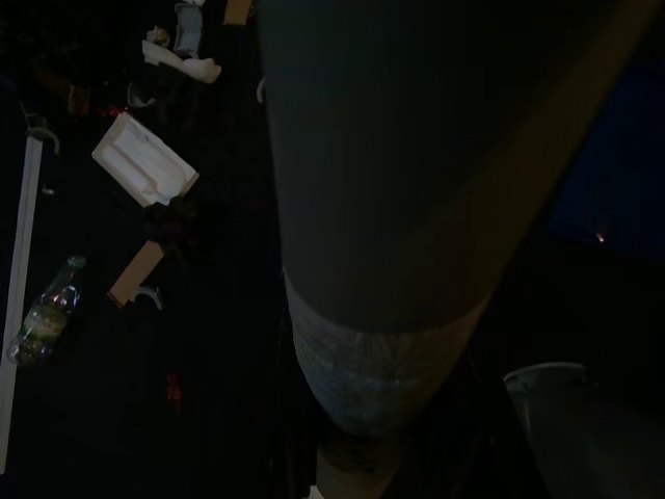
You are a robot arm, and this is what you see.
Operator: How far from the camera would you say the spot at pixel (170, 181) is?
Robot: 66.6 centimeters
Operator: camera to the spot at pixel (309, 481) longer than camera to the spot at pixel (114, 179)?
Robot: no
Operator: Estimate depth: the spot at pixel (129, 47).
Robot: 69.0 centimeters
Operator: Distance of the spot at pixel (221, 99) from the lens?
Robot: 65.9 centimeters
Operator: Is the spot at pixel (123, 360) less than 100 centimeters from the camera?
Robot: yes
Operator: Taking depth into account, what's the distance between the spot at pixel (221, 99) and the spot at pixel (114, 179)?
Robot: 22.2 centimeters
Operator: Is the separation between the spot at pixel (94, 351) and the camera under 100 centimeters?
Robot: yes
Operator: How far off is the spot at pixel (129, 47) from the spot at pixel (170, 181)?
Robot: 23.9 centimeters
